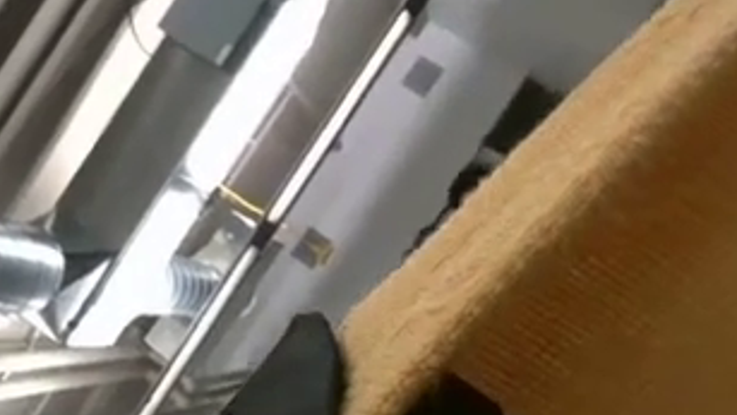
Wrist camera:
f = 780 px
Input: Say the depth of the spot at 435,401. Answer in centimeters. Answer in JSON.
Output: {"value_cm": 7.9}
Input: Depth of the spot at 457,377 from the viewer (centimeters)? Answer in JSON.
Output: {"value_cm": 8.5}
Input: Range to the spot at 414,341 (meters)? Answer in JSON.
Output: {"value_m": 0.086}
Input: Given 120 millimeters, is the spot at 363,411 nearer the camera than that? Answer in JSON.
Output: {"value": true}
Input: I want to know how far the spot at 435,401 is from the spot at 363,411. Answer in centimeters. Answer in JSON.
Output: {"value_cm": 0.7}
